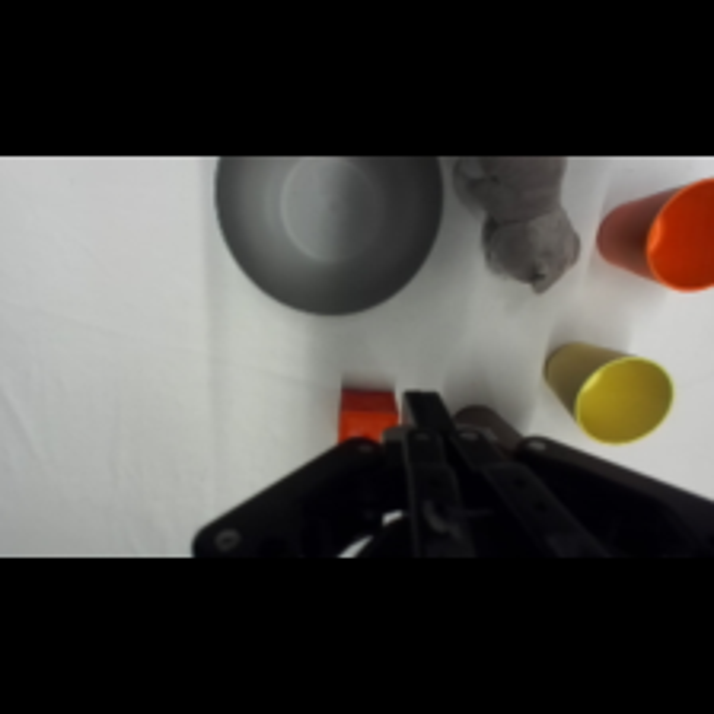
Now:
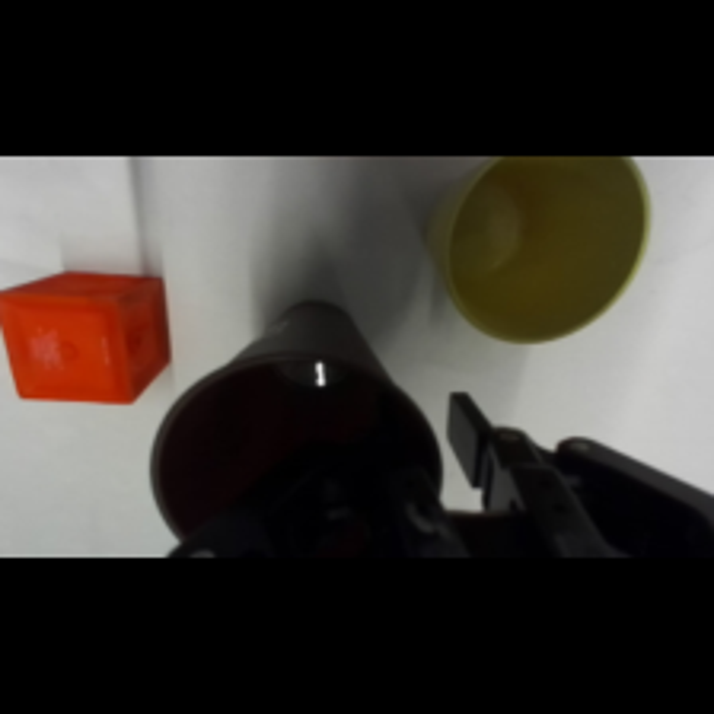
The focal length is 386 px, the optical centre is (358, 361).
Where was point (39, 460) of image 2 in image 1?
hidden
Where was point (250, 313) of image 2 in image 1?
hidden
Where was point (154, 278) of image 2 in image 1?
[391, 393]
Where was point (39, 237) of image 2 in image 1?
[333, 371]
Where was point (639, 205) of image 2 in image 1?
[667, 384]
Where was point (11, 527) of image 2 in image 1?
hidden
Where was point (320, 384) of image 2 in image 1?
hidden
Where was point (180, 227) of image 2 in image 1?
[408, 367]
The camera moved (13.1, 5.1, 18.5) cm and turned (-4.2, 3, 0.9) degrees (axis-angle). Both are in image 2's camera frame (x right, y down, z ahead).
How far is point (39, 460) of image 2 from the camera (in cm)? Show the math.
In image 1: hidden, so can't triangulate
Depth by eye ≈ 26.8 cm
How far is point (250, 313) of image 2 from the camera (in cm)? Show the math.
In image 1: hidden, so can't triangulate
Depth by eye ≈ 23.6 cm
